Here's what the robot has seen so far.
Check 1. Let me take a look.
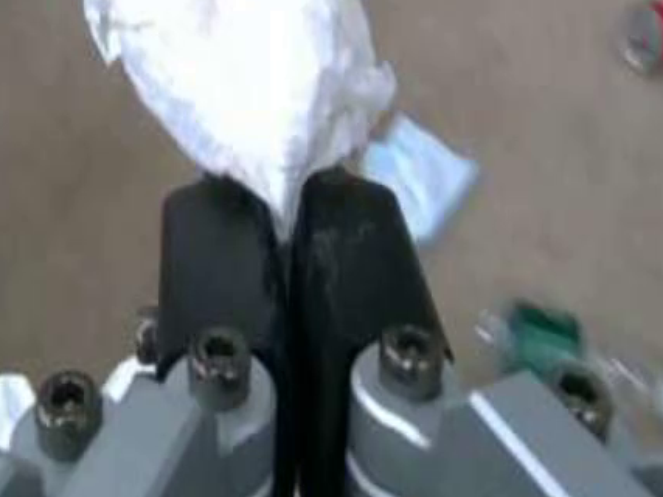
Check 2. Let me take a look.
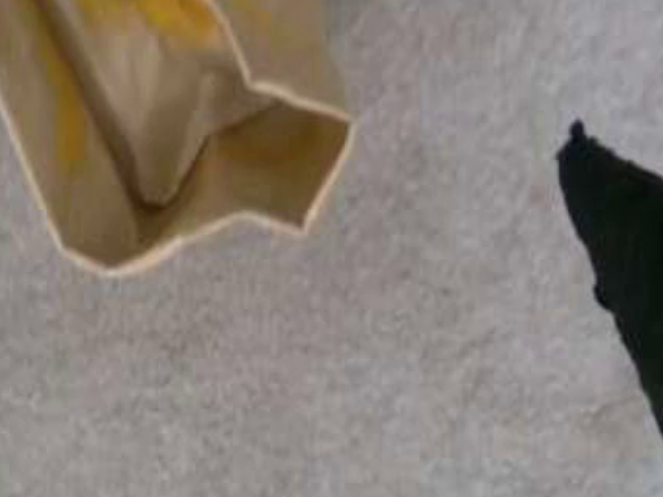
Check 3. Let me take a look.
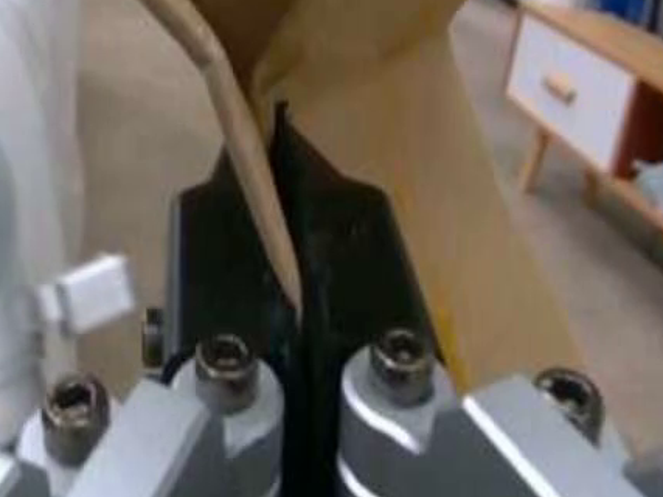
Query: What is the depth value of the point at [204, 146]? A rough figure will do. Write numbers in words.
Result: one hundred ninety-four centimetres
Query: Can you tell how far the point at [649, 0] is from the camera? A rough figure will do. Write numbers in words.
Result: three hundred seventy-five centimetres
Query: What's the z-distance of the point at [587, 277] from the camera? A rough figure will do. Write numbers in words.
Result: one hundred eighty-eight centimetres
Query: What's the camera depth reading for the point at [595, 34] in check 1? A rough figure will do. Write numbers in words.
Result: ninety-two centimetres
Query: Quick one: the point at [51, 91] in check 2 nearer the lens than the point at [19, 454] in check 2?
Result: yep
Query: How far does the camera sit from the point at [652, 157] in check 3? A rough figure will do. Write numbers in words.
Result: one hundred ninety-one centimetres
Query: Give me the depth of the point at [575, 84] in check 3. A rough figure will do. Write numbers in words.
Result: two hundred three centimetres
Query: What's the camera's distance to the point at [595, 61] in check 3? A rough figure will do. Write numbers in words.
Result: one hundred ninety-seven centimetres
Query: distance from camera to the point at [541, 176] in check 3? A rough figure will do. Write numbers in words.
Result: two hundred thirty-two centimetres
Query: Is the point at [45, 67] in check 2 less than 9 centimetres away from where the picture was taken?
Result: nope
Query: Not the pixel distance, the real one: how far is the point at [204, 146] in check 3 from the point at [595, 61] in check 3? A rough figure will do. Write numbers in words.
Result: ninety-eight centimetres
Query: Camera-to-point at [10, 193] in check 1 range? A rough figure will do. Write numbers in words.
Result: seventy-nine centimetres
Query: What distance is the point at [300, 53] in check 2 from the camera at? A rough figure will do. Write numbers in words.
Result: twenty-four centimetres
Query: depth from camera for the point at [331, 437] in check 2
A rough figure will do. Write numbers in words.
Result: thirty centimetres
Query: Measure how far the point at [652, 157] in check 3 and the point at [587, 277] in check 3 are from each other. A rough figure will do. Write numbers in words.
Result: twenty-six centimetres
